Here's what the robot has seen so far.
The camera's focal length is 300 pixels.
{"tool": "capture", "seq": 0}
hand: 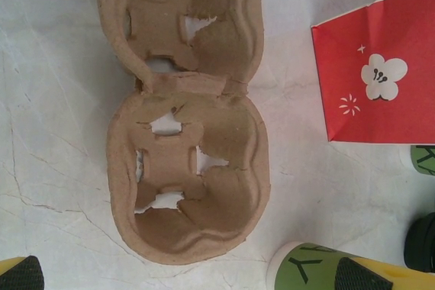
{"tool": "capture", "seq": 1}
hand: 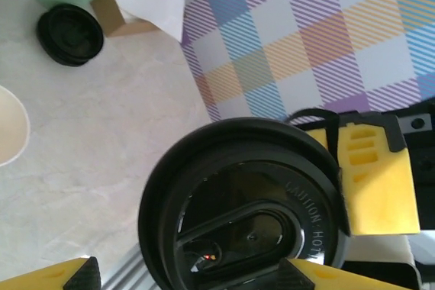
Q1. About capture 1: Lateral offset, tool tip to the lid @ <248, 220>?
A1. right 25 mm

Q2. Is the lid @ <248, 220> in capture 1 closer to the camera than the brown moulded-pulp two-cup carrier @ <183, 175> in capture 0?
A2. yes

